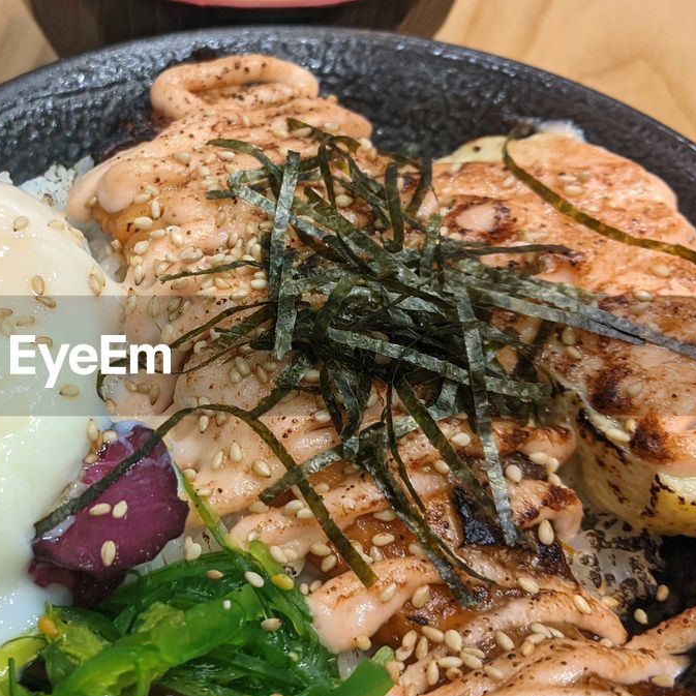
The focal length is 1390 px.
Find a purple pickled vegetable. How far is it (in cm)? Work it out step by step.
Pixel: (113, 521)
Opposite edges: (65, 585), (167, 448)
Apparent size = sqrt((167 - 65)^2 + (585 - 448)^2) = 171 px
Real size: about 2.7 cm
Depth = focal length * real size / apparent size = 1390 * 2.7 / 171 = 21.9 cm
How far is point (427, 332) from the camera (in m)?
0.242
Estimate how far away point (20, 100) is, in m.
0.286
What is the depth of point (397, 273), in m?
0.246
